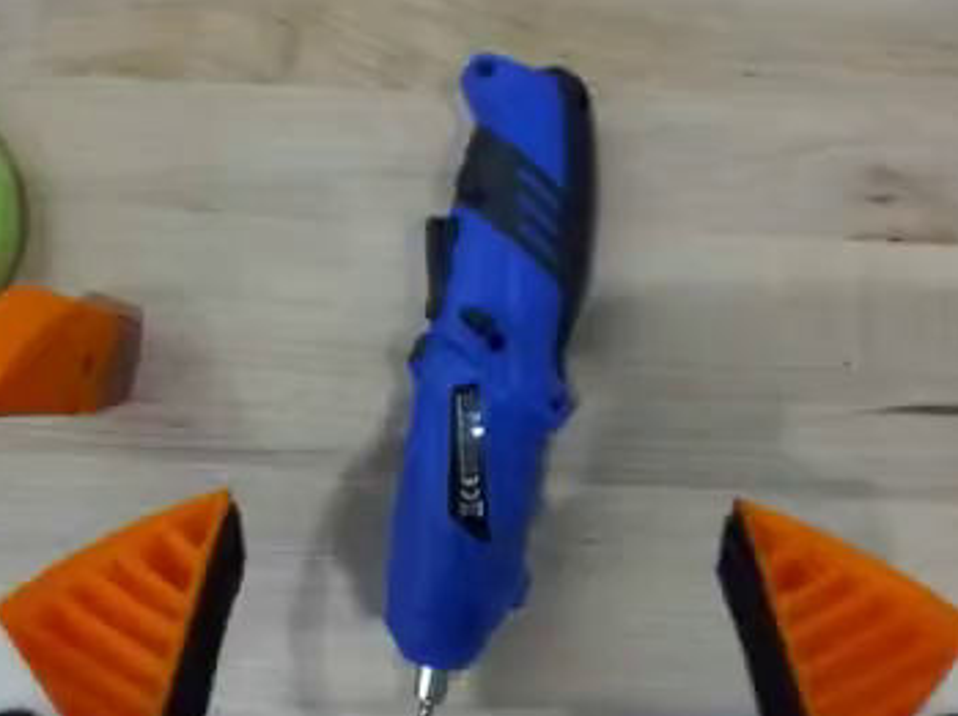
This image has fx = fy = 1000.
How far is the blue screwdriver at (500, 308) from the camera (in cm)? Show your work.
Actual size ≈ 19.8 cm
Endpoints: (456, 671), (530, 67)
Apparent size = √((530 − 456)² + (671 − 67)²) = 609 px
Distance from the camera = focal length × actual size ÷ apparent size = 1000 × 19.8 ÷ 609 = 32.5 cm
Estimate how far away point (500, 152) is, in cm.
32.4
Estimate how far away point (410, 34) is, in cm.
35.7
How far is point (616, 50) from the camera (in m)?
0.355
